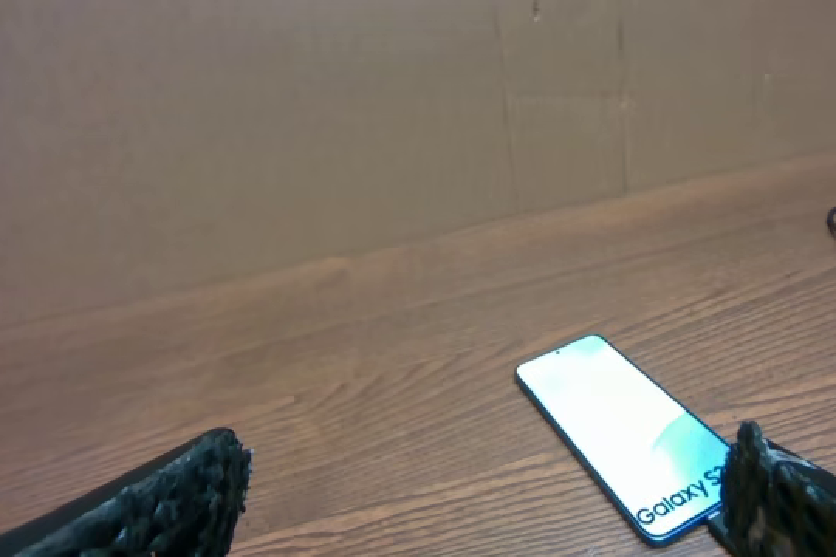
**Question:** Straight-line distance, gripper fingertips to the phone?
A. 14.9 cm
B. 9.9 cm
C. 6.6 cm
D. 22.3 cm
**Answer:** D

